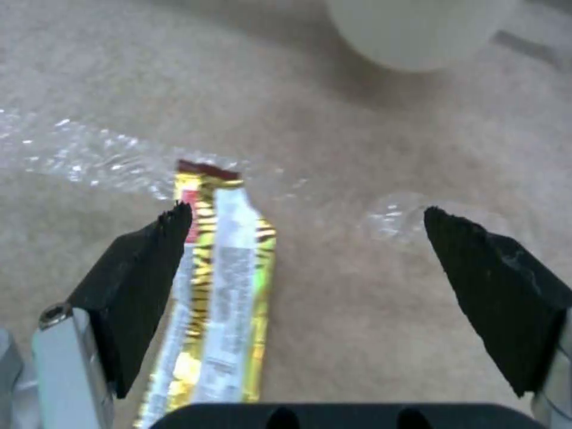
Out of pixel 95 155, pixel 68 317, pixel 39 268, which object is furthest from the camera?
pixel 95 155

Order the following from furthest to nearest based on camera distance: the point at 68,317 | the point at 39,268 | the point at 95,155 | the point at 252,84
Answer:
the point at 252,84 > the point at 95,155 > the point at 39,268 > the point at 68,317

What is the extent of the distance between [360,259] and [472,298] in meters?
0.183

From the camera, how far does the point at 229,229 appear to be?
23.8cm

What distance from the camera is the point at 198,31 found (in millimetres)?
360

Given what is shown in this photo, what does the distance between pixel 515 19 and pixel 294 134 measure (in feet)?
1.748

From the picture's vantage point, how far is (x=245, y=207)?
24.8 centimetres

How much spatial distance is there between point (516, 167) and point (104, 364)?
0.470 metres

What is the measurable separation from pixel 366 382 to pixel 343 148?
0.186 metres

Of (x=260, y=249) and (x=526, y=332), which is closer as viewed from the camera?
(x=526, y=332)

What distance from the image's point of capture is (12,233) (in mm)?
230

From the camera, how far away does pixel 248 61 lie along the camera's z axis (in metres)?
0.357

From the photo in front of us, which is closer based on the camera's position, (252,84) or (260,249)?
(260,249)

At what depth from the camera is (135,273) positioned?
0.078 metres

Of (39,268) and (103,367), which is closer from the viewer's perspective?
(103,367)

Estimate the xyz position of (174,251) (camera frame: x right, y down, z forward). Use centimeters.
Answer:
(-4.0, 0.9, 10.4)

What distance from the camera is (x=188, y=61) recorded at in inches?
13.33

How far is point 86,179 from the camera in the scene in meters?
0.259

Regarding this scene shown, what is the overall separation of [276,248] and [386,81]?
254mm

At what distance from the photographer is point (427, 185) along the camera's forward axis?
0.335 metres

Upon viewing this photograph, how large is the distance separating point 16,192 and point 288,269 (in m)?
0.235

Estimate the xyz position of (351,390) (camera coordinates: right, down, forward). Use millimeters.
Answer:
(52, 104, 232)

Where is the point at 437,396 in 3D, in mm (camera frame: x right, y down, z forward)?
(127, 113, 242)
